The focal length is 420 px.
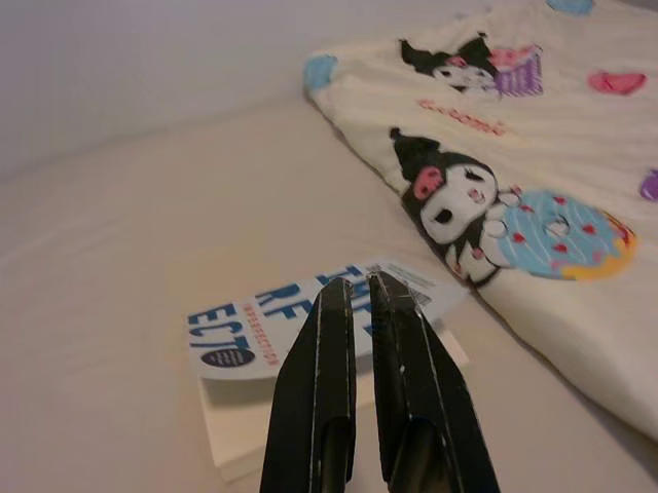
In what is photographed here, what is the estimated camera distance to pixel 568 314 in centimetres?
30.2

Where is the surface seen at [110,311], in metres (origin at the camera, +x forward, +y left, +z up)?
(0.404, 0.214, -0.061)

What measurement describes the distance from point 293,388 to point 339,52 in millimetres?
796

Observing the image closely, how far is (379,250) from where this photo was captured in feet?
1.394

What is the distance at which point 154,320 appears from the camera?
384mm

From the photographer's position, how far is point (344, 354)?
0.249 ft

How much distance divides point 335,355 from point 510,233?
0.330m

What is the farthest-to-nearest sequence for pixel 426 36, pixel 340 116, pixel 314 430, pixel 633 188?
pixel 426 36 → pixel 340 116 → pixel 633 188 → pixel 314 430

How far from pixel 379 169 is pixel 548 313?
0.292 meters

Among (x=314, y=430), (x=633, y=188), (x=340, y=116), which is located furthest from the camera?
(x=340, y=116)

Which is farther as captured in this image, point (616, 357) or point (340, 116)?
point (340, 116)

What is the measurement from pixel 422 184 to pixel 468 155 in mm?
61

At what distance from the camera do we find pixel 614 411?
0.266 m

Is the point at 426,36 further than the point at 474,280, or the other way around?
the point at 426,36

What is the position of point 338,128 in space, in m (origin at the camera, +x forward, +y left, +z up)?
(0.649, -0.011, 0.186)

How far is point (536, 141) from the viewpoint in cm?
53.6

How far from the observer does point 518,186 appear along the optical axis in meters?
0.419

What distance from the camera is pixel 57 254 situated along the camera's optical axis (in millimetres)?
501

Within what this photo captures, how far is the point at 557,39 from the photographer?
770 mm

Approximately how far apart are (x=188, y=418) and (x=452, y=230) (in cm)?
27.6

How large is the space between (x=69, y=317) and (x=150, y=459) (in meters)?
0.195

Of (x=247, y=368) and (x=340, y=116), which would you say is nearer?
(x=247, y=368)

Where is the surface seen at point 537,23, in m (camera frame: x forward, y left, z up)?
(0.816, -0.404, 0.444)
